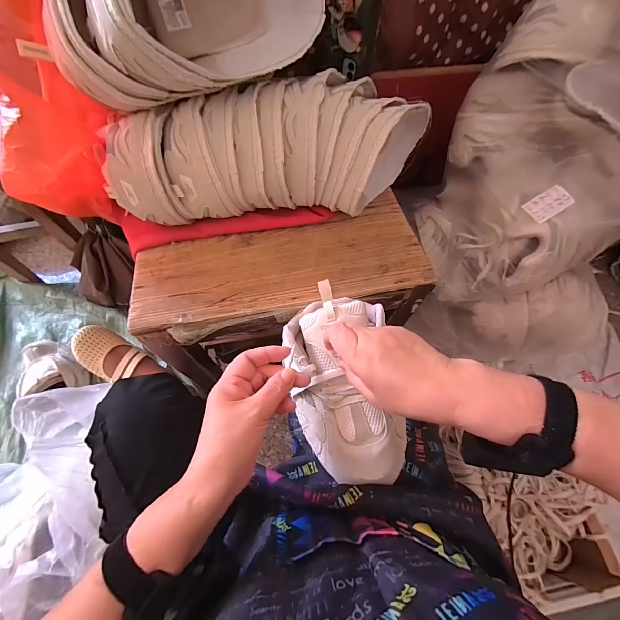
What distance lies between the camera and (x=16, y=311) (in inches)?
34.63

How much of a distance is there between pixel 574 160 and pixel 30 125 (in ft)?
2.22

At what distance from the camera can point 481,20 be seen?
20.68 inches

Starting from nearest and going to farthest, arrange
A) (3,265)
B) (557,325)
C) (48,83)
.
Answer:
(48,83)
(557,325)
(3,265)

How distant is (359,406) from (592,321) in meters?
0.52

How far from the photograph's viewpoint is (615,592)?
0.57 m

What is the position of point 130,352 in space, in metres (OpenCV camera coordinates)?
(-0.410, 0.097, 0.694)

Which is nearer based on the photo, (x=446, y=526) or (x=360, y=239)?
(x=446, y=526)

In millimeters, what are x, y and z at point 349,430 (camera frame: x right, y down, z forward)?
(44, 134, 339)

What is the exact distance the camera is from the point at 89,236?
749 mm

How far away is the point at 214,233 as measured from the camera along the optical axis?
46.2 cm

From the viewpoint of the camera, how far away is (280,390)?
29.6cm

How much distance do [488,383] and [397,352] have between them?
0.07 metres

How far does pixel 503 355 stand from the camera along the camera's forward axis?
0.62m

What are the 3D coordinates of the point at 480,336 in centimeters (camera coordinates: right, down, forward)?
(32.9, 5.1, 58.9)

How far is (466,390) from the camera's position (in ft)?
0.83

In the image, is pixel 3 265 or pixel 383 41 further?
pixel 3 265

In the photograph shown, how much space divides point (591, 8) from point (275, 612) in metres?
0.68

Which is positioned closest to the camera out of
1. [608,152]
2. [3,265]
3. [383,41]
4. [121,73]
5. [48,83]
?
[121,73]

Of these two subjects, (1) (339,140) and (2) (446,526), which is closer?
(2) (446,526)

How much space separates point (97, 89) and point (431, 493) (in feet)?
1.92

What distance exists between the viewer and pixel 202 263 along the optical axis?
442 millimetres

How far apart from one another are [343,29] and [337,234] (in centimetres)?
28.8
